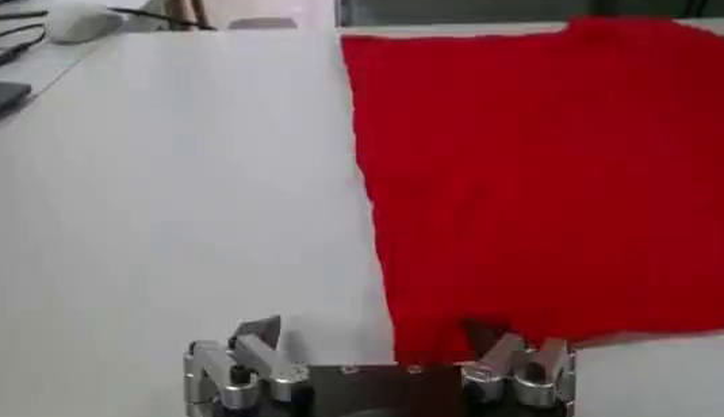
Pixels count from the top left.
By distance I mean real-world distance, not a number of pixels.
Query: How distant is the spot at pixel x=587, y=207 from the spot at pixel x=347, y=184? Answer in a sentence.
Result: Measured in 3D, the distance from the spot at pixel x=347, y=184 to the spot at pixel x=587, y=207 is 16.7 cm.
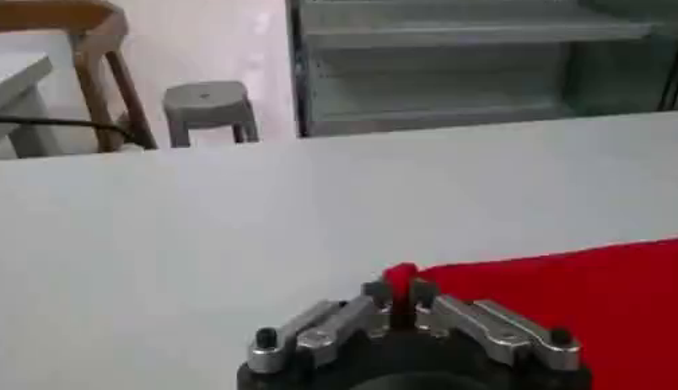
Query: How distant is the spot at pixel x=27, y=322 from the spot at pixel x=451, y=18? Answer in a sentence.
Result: Measured in 3D, the distance from the spot at pixel x=451, y=18 to the spot at pixel x=27, y=322 is 114.5 cm.
